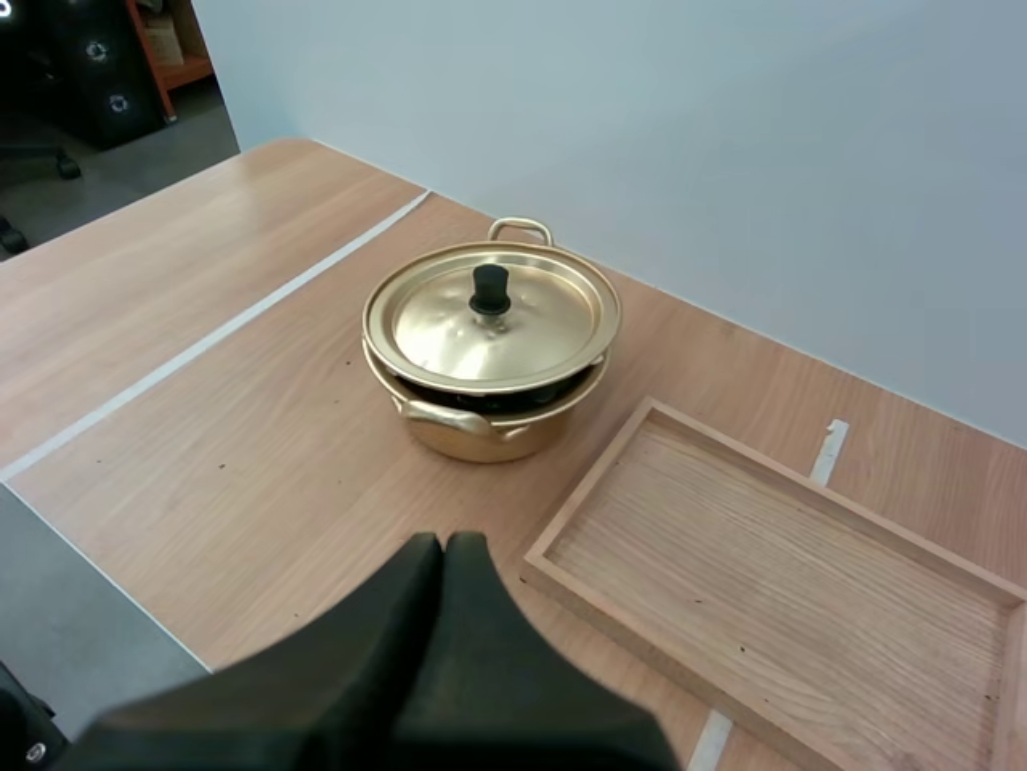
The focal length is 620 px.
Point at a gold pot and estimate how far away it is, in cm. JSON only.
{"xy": [490, 336], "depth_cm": 40.1}
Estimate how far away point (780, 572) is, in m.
0.379
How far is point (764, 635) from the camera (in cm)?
35.2
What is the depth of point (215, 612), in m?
0.350
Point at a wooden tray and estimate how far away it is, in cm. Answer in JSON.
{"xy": [851, 641], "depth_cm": 35.2}
